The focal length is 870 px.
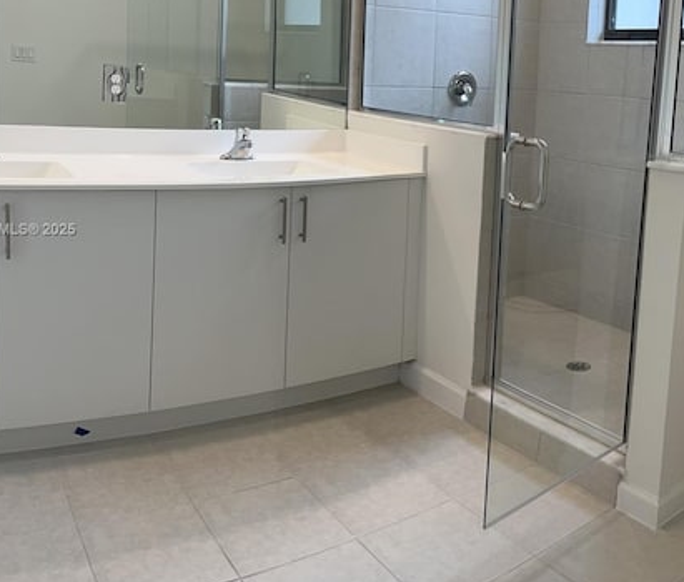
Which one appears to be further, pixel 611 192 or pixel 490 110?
pixel 490 110

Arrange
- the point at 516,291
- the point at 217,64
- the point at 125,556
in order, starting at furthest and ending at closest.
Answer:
the point at 217,64 > the point at 516,291 > the point at 125,556

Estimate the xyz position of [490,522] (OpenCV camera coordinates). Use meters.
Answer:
(0.39, 0.60, 2.31)

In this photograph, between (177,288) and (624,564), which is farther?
(177,288)

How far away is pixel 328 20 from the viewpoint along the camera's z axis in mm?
3324

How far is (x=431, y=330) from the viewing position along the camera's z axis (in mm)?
3143

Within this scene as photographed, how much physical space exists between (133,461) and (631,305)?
1515 mm

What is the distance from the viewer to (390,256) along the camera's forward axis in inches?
121

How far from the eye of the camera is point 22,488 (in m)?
2.48

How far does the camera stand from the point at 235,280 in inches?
109

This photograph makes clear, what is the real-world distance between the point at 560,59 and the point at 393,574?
1509 mm

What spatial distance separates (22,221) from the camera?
95.9 inches

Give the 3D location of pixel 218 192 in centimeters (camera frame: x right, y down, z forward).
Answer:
(-37, -30, 266)

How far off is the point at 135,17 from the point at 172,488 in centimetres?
152

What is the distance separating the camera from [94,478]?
2.55 metres

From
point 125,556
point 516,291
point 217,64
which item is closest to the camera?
point 125,556

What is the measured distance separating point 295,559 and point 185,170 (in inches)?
52.7

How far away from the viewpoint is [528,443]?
2646mm

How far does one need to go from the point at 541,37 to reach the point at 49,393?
1.77 m

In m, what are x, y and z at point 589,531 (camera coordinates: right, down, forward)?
(0.66, 0.64, 2.34)

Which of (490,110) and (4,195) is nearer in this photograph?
(4,195)

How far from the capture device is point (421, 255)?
3144 millimetres

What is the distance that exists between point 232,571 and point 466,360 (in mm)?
1179
